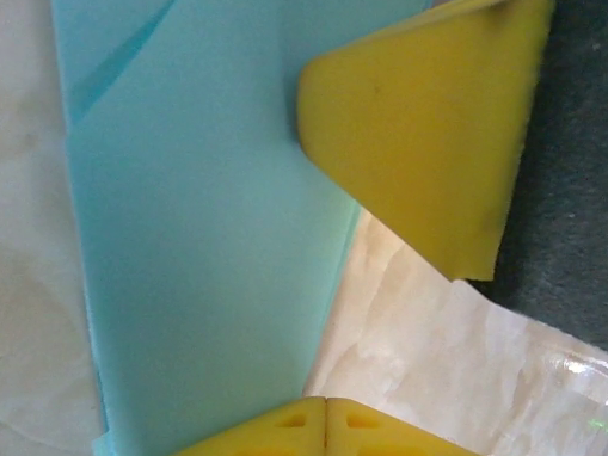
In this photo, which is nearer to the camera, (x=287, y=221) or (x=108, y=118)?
(x=108, y=118)

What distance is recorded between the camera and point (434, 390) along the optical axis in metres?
0.12

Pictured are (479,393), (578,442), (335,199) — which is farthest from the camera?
(578,442)

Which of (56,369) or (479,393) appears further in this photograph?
(479,393)

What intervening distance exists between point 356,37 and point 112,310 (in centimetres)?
6.1

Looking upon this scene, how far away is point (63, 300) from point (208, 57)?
0.127ft

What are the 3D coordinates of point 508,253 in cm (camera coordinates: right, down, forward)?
(2.4, 0.3, 5.5)

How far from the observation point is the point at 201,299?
7.5 cm

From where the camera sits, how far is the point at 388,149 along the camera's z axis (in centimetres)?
6.2

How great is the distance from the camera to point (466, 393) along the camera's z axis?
0.14 m

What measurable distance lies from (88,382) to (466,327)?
98 millimetres

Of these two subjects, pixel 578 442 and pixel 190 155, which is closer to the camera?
pixel 190 155

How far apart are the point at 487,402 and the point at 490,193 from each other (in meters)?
0.12

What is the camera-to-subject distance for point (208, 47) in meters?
0.07

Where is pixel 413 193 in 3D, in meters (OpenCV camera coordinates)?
(0.014, -0.004, 0.060)

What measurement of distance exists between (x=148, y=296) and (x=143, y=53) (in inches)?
1.33

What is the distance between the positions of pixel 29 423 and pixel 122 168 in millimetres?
36

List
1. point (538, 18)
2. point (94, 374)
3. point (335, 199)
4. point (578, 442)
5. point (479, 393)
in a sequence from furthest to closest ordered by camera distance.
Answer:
point (578, 442) > point (479, 393) > point (335, 199) > point (94, 374) > point (538, 18)

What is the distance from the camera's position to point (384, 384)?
11.0cm

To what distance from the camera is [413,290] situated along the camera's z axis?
0.11m

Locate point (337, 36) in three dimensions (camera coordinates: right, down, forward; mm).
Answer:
(6, -33, 82)

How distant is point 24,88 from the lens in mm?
56

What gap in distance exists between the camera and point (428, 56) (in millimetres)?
53
